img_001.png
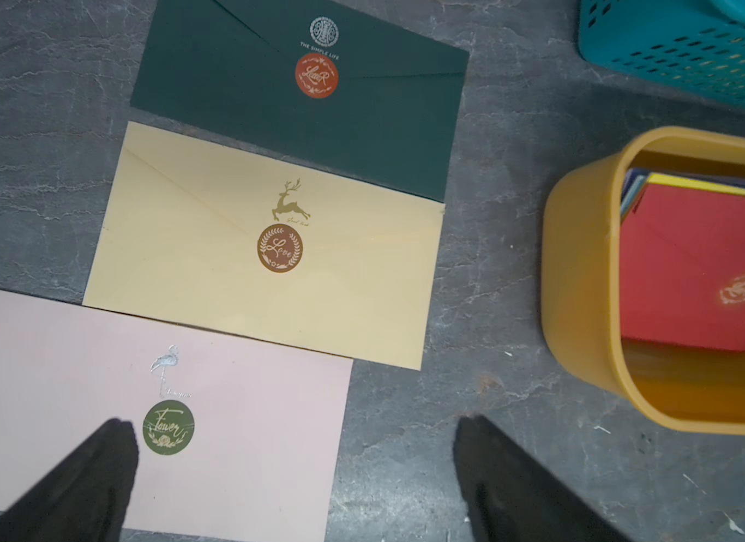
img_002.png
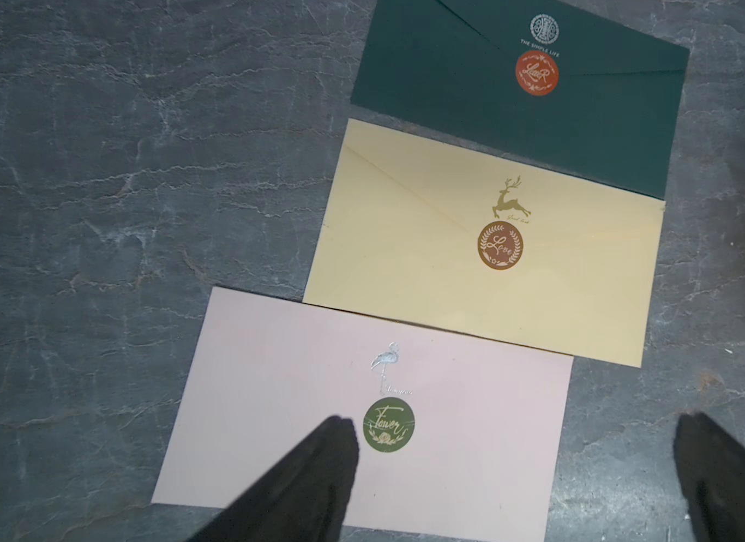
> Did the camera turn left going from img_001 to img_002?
yes
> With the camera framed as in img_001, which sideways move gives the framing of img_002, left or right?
left
